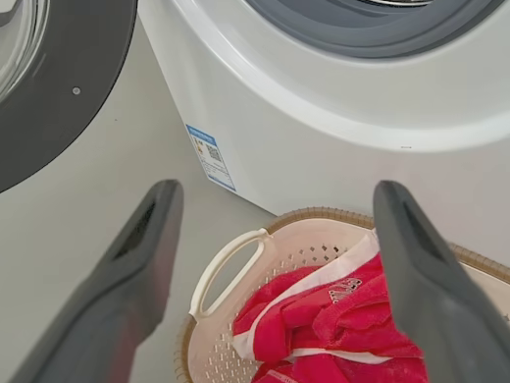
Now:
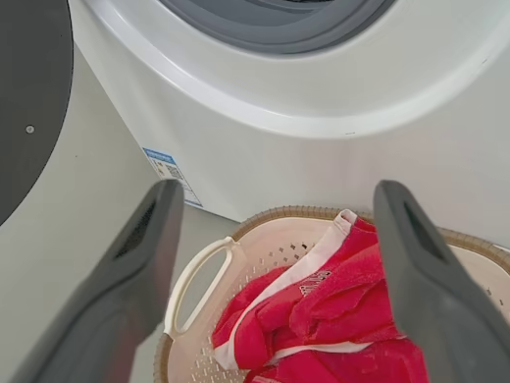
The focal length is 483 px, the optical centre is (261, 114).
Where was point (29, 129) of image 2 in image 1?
[76, 90]
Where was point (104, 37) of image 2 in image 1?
[167, 12]
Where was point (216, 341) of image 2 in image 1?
[236, 329]
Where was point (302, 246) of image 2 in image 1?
[334, 249]
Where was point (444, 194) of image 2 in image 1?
[493, 225]
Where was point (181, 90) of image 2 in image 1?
[236, 75]
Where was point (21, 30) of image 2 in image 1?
out of view
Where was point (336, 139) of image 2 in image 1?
[389, 150]
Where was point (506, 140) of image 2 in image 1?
out of view
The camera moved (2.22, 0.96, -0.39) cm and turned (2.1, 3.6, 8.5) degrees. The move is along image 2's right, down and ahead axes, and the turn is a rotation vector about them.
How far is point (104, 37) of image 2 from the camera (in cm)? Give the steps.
Same point in image 1: (167, 12)
Lens distortion: small
Without the rotation = (167, 12) rotated by (-2.1, -3.6, -8.5) degrees = (123, 46)
Shift in x = 123 - 104 = 19 px
Pixels from centre = 123 - 261 = -138 px
Depth = (focal length * move right - pixels from centre * move ahead) / shift = (483 * 2.22 - (-138) * (-0.39)) / 19 = (1072.26 - 53.82) / 19 = 1018.44 / 19 = 53.6 cm
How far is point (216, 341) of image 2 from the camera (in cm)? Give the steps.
Same point in image 1: (236, 329)
Lens distortion: small
Without the rotation = (236, 329) rotated by (-2.1, -3.6, -8.5) degrees = (239, 355)
Shift in x = 239 - 216 = 23 px
Pixels from centre = 239 - 261 = -22 px
Depth = (focal length * move right - pixels from centre * move ahead) / shift = (483 * 2.22 - (-22) * (-0.39)) / 23 = (1072.26 - 8.58) / 23 = 1063.68 / 23 = 46.2 cm
